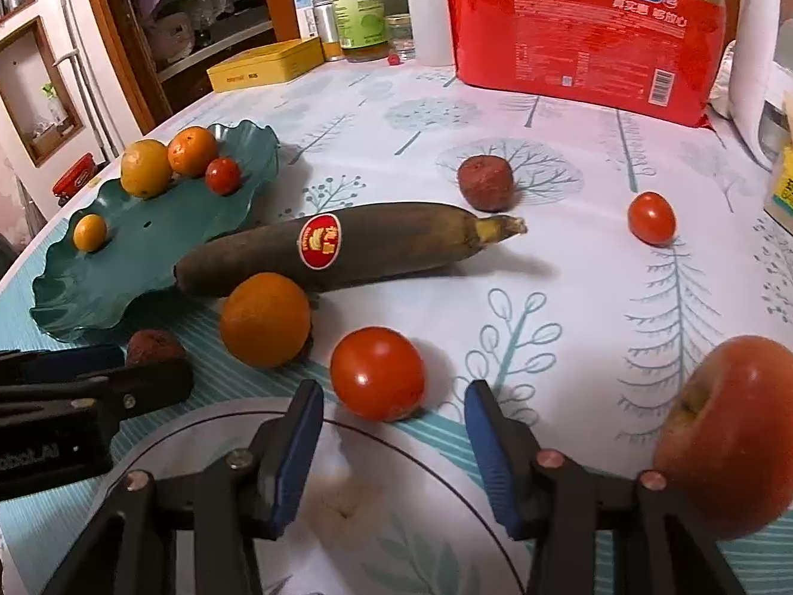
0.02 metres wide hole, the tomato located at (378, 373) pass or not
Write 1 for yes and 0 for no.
0
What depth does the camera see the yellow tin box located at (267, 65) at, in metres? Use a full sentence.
Relative to the camera, the yellow tin box located at (267, 65) sits at a depth of 0.43 metres.
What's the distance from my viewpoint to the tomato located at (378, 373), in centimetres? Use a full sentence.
The tomato located at (378, 373) has a depth from the camera of 12 centimetres.
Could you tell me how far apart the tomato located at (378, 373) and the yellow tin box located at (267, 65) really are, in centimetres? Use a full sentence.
In the real scene, the tomato located at (378, 373) and the yellow tin box located at (267, 65) are separated by 51 centimetres, point to point.
